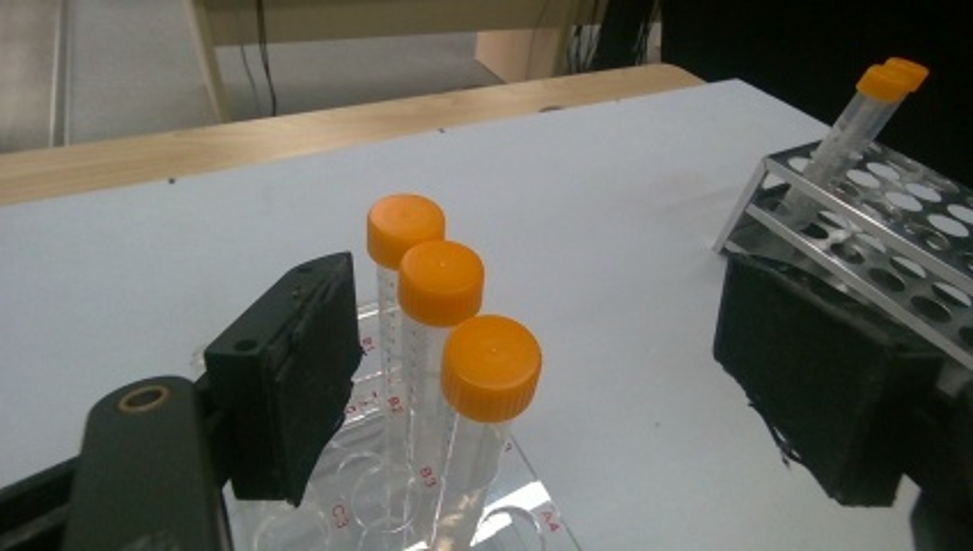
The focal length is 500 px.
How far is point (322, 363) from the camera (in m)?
0.077
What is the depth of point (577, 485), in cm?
20.9
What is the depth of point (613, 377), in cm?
25.2
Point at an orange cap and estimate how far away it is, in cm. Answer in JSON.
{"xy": [492, 352], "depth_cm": 10.3}
